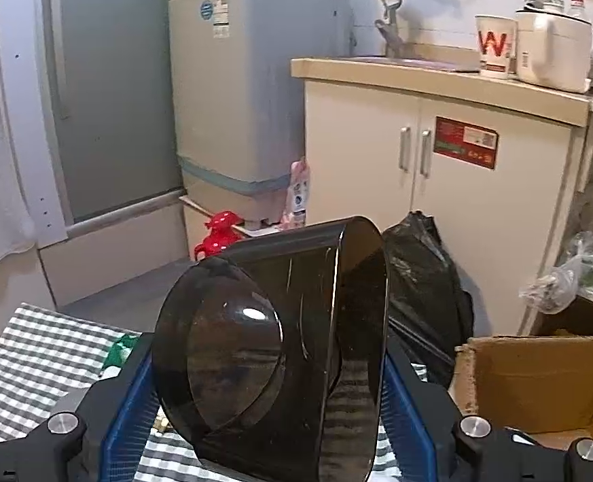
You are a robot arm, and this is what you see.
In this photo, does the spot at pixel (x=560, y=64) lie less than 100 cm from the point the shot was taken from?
yes
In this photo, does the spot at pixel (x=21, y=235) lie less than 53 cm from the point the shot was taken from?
no
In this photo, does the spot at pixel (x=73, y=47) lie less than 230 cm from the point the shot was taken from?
yes
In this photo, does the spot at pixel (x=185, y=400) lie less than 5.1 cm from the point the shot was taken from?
no
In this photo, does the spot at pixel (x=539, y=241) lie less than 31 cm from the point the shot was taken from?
no
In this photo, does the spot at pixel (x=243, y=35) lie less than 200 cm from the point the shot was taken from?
yes
